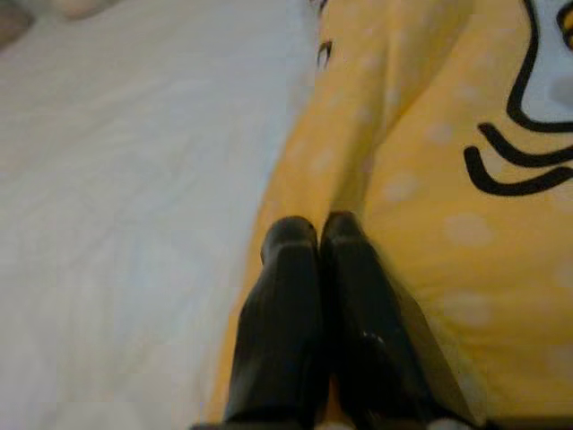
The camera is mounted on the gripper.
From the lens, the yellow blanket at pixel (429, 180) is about eleven centimetres away.
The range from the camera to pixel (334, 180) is ten centimetres.
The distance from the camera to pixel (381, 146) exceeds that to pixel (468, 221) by two centimetres.
